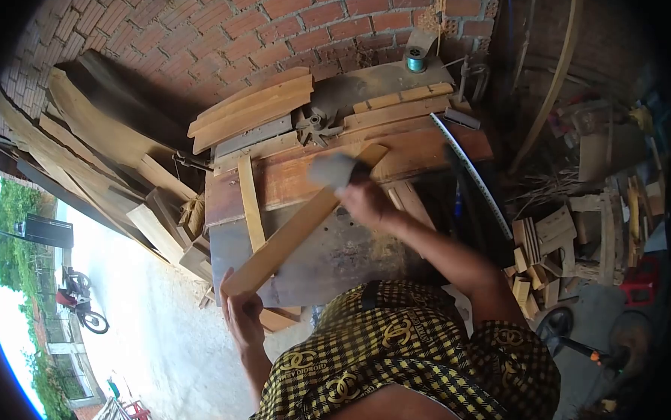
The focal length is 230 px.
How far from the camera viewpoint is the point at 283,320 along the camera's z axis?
4.337 feet

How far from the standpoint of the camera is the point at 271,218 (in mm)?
660

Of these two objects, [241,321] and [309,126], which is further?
[309,126]

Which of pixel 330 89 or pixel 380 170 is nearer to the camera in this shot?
pixel 380 170

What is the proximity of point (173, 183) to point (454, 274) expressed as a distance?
129.5cm

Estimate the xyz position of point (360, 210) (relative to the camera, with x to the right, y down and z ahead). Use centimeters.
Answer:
(4.5, 0.1, 41.7)

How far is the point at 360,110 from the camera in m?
0.636

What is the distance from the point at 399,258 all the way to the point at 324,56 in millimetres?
923

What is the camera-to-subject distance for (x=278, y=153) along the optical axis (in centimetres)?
65.5

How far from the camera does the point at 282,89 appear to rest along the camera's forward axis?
649mm

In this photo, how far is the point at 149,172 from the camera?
36.57 inches

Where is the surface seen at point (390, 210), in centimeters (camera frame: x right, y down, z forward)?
(9.9, 0.0, 40.4)

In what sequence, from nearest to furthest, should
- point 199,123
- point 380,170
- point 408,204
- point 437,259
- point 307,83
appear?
point 437,259 → point 408,204 → point 380,170 → point 307,83 → point 199,123

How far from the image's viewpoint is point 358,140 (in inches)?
23.78

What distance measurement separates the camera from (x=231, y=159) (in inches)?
27.58

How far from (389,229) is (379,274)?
7.19 inches

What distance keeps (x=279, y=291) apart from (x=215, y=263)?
26.6 centimetres

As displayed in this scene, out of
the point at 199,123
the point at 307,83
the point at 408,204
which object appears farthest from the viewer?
the point at 199,123

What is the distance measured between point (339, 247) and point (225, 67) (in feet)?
3.068

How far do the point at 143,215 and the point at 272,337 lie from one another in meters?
1.143

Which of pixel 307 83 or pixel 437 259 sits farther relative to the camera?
pixel 307 83

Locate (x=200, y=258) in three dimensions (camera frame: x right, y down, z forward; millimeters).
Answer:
(-653, 237, 964)

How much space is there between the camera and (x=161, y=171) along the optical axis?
949 millimetres
